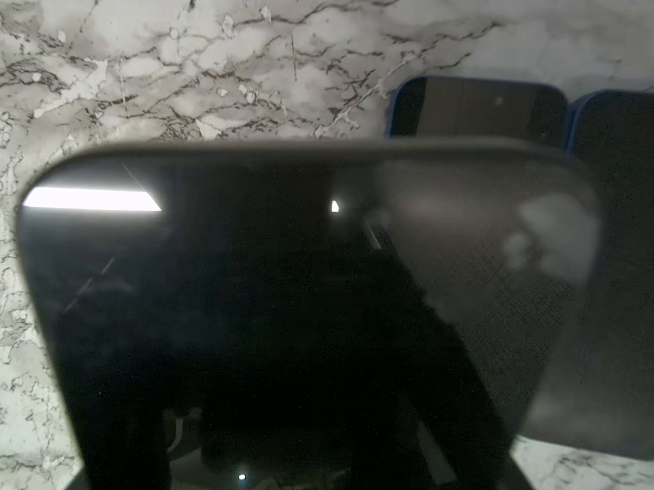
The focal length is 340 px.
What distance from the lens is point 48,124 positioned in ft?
0.500

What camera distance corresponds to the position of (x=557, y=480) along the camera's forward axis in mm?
193

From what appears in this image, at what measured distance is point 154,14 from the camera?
14.9 cm

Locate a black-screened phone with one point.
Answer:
(268, 305)

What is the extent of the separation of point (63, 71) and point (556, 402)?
27.8cm

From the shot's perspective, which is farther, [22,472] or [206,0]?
[22,472]

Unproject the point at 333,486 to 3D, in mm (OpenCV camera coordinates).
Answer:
(0, 40, 64)

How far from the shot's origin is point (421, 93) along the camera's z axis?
15.3 cm

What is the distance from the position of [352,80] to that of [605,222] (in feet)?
0.394

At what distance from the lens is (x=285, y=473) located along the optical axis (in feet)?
0.204

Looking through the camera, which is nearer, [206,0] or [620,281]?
[206,0]

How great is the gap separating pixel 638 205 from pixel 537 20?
8.4 cm

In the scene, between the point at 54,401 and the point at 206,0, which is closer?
the point at 206,0

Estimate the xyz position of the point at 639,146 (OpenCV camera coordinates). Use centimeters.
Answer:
(12.4, -3.8, 16.2)

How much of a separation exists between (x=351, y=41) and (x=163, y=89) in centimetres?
9.2

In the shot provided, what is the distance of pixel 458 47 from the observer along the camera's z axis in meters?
0.161

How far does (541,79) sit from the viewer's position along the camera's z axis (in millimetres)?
165

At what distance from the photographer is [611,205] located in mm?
165
